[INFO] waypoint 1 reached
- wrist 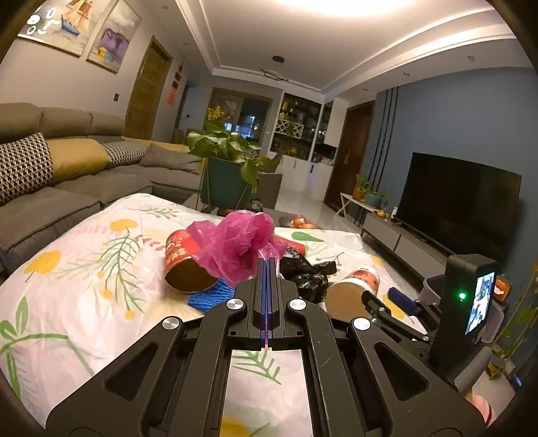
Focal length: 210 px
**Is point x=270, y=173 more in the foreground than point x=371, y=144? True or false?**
True.

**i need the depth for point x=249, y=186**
0.6 m from the camera.

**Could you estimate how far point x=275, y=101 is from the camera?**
4.4 m or so.

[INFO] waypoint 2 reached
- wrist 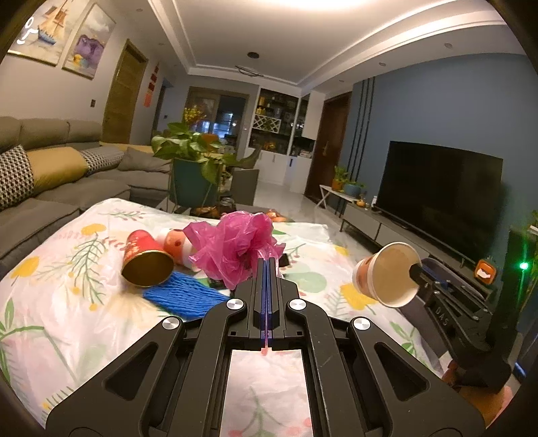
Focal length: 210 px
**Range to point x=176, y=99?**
That's 4.0 m.

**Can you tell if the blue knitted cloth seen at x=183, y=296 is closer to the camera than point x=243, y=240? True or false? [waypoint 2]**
False.

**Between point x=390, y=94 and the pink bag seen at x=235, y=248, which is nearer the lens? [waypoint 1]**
Going with the pink bag seen at x=235, y=248.

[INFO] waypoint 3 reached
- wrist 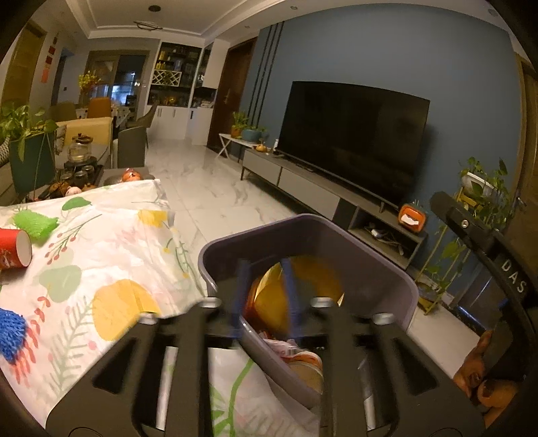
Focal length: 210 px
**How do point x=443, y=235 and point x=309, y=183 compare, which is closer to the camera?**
Closer: point x=443, y=235

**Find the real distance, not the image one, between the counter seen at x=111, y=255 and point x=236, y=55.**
I get 4.2 m.

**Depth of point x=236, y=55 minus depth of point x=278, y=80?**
Something like 0.8 m.

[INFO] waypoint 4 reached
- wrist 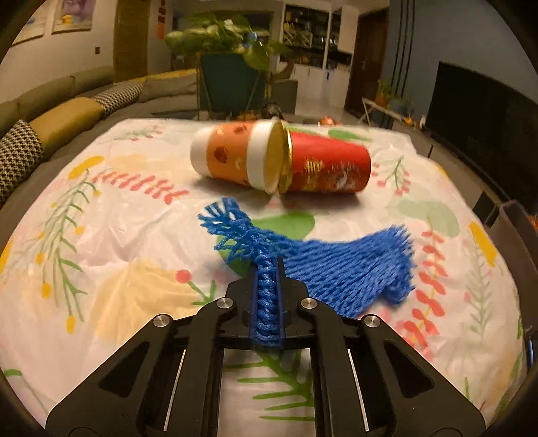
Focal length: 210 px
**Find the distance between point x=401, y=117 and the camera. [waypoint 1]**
Around 2.2 m.

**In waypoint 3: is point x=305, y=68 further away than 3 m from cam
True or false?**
False.

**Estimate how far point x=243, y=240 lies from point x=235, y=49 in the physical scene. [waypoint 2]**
I'd say 4.0 m.

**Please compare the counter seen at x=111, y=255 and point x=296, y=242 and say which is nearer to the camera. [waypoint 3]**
That's the counter seen at x=111, y=255.

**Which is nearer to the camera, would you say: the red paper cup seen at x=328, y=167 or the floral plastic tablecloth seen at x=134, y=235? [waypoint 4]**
That's the floral plastic tablecloth.

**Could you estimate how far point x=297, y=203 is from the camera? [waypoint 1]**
Depth: 3.6 m.

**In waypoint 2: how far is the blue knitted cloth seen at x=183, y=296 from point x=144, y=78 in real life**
It's about 3.9 m.

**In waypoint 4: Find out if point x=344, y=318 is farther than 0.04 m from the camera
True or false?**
True.

